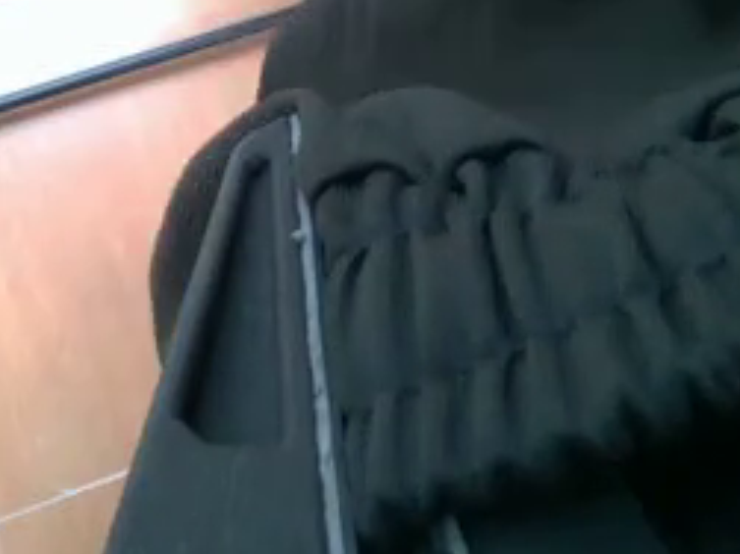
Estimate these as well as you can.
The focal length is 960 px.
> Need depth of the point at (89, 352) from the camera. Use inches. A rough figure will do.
From the lens, the point at (89, 352) is about 46 in away.
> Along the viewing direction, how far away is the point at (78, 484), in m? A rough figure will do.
From where the picture was taken, the point at (78, 484) is about 1.16 m away.
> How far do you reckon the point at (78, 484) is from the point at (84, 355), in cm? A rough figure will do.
Straight-line distance, the point at (78, 484) to the point at (84, 355): 16 cm.
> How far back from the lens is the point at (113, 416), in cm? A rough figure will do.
Along the camera's viewing axis, the point at (113, 416) is 117 cm out.
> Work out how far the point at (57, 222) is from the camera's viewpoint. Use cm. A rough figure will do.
From the viewpoint of this photo, the point at (57, 222) is 117 cm away.
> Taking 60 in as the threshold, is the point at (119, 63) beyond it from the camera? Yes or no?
No
